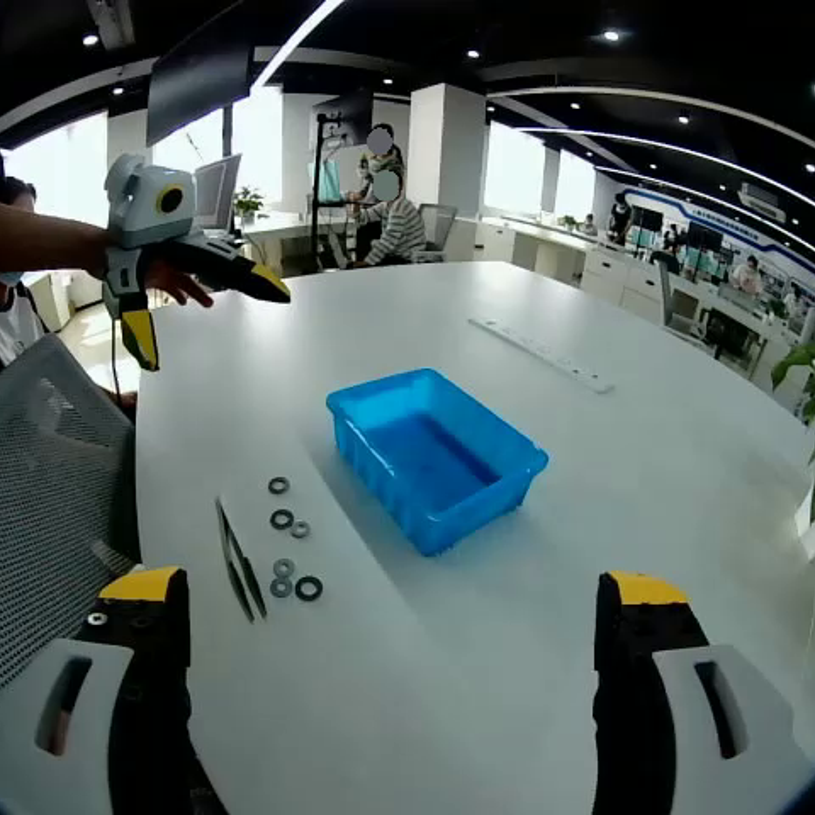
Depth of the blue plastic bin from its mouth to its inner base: 51 mm
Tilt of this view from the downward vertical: 56 degrees
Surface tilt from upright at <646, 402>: 90 degrees
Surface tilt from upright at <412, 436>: 87 degrees
